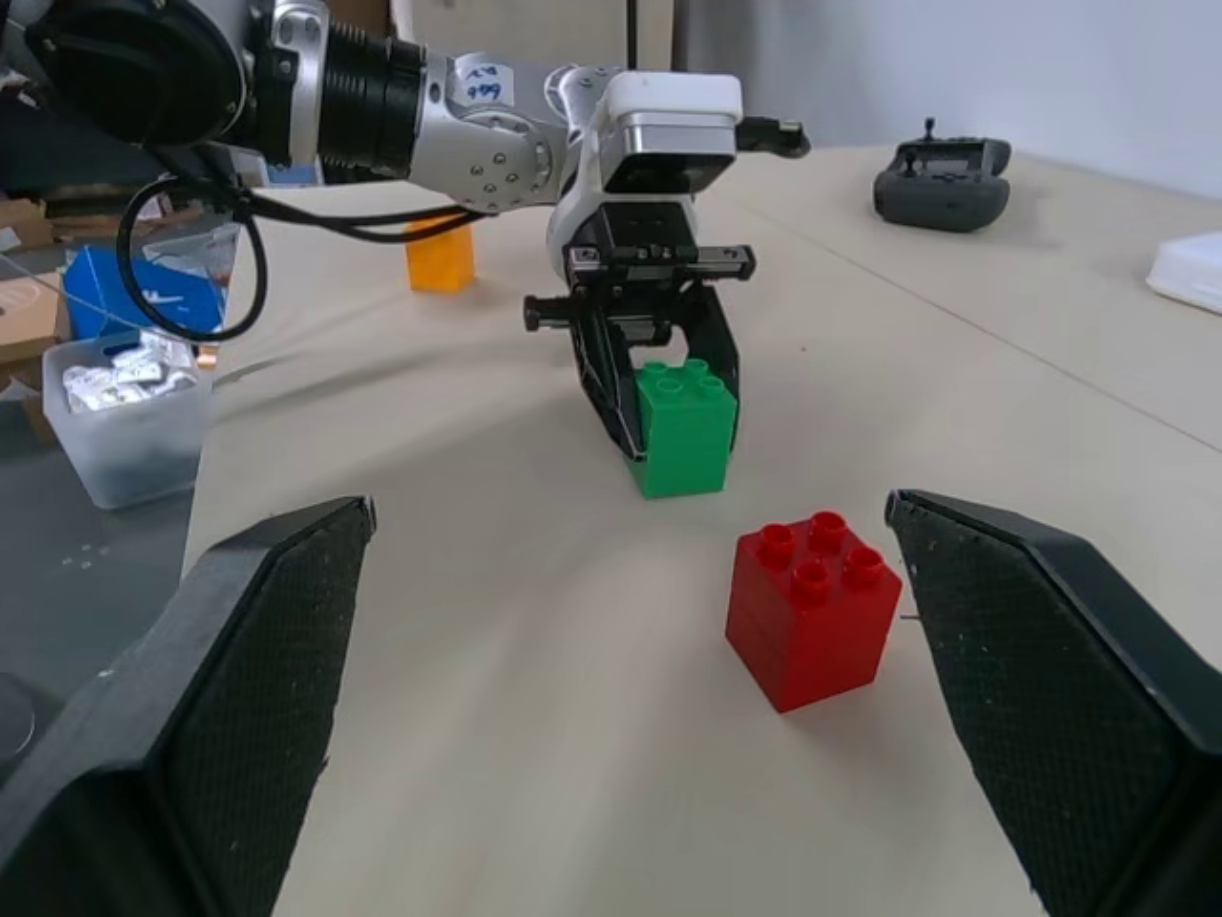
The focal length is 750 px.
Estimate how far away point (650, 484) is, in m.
0.271
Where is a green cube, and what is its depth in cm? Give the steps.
Pixel: (690, 409)
Edge pixels: (679, 494), (688, 362)
Span in the image = √((688 - 679)² + (494 - 362)²) = 132 px
Real span ≈ 4.8 cm
Depth = focal length × real span / span in the image = 750 × 4.8 / 132 = 27.3 cm
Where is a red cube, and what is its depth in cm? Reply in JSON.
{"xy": [812, 593], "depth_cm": 17.9}
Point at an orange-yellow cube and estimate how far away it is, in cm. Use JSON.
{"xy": [443, 258], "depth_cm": 44.0}
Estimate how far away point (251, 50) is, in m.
0.282
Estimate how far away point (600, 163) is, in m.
0.276
